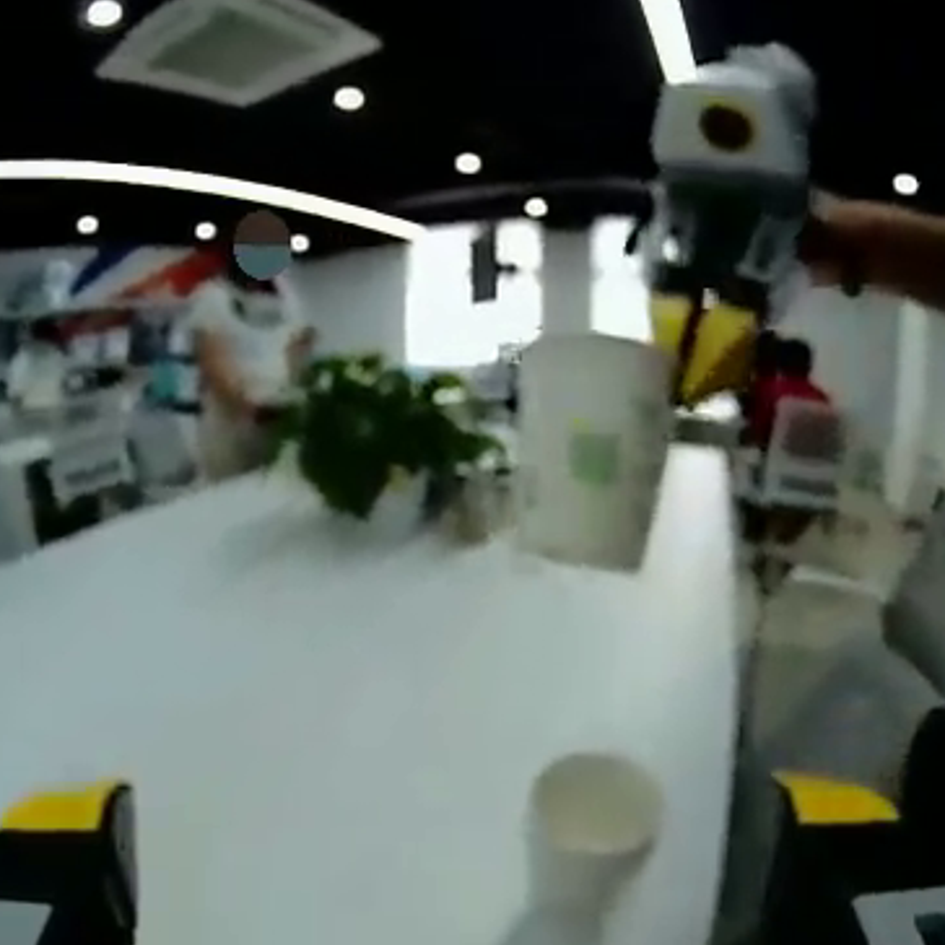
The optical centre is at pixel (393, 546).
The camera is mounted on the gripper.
<question>Tell me the x, y and z of the white paper cup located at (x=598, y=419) as seen from the camera, in centimetres, with x right, y up, z forward.</question>
<answer>5.8, 4.6, 18.3</answer>
<question>Along the camera axes (x right, y up, z forward), how far is the potted plant from the camera in each direction? Give signed values in centimetres.</question>
<answer>-8.6, 17.3, 78.4</answer>
